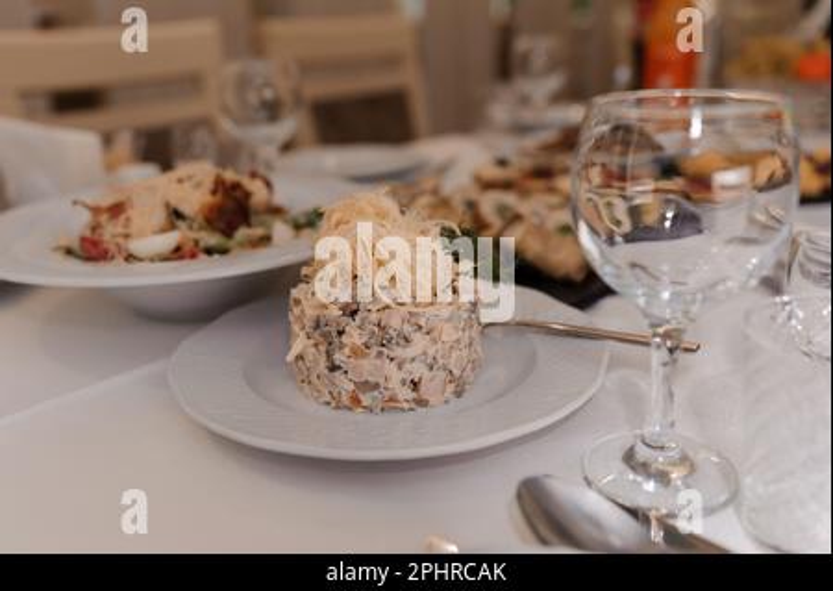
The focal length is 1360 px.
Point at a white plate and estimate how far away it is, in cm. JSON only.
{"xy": [298, 425], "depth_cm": 60.2}
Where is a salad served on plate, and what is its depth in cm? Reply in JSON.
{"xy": [186, 217], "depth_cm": 78.5}
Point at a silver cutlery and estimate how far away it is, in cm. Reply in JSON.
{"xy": [593, 332], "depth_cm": 67.9}
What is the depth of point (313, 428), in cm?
59.8
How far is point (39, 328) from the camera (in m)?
0.78
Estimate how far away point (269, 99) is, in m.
1.07
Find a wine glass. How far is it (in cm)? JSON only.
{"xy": [680, 251], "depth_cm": 57.4}
